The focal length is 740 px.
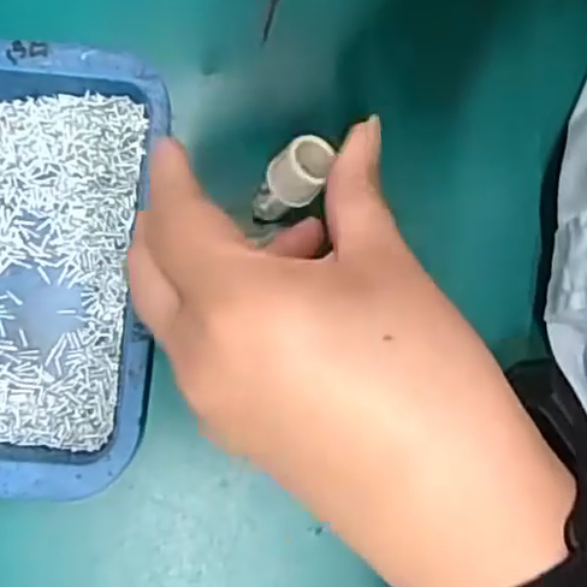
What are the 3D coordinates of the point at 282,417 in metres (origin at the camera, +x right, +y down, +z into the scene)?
(-0.003, 0.033, 0.197)

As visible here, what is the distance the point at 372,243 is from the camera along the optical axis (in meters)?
0.216

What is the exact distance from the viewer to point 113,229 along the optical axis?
277mm

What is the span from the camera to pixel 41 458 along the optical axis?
251mm

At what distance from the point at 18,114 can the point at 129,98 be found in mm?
43

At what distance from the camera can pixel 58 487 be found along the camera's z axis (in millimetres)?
245

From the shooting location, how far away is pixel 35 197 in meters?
0.277

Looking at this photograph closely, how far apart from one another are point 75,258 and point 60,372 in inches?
1.66

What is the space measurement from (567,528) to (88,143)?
204 mm

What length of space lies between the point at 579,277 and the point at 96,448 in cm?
17.6

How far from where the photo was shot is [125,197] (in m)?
0.279

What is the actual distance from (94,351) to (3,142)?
87 mm

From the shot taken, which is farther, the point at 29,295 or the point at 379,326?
the point at 29,295

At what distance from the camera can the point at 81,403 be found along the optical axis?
264 mm

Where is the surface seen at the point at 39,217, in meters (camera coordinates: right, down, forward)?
(-0.096, -0.029, 0.276)

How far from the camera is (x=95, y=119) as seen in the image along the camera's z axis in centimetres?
27.4

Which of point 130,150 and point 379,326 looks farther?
point 130,150

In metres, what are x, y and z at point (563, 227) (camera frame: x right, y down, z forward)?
(0.098, -0.024, 0.271)

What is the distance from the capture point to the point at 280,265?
19.4 cm

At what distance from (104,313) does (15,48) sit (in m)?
0.101
